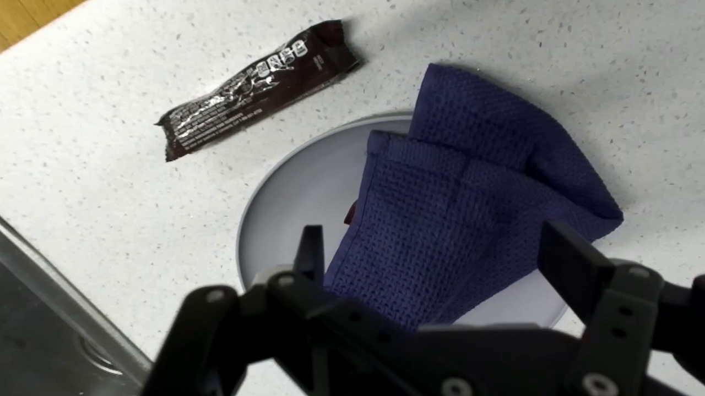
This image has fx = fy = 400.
Q: Estimate depth: point column 688, row 157.
A: 26.8 centimetres.
Q: If I'm looking through this camera, how far away is point column 495, row 71?
A: 24.8 centimetres from the camera.
Q: How far is point column 380, row 129 from where the picture was taken?
A: It's roughly 26.6 centimetres from the lens.
Q: Relative to the camera, is point column 5, row 258 farther off than point column 270, row 115?
A: Yes.
